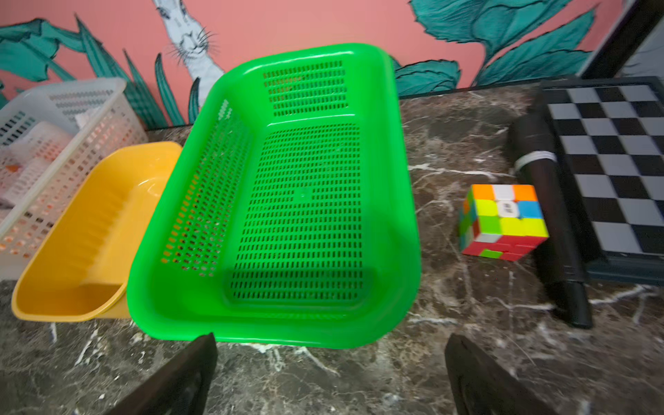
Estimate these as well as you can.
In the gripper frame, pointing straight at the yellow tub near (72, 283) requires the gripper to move down.
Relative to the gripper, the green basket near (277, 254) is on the left.
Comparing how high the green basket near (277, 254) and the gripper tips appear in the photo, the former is higher.
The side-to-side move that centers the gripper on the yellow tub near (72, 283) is 35.9 cm left.
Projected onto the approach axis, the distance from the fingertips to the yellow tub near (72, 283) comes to 18.3 cm.
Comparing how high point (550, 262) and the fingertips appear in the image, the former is higher.
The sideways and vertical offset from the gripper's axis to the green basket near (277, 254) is 6.9 cm left and 9.3 cm down.
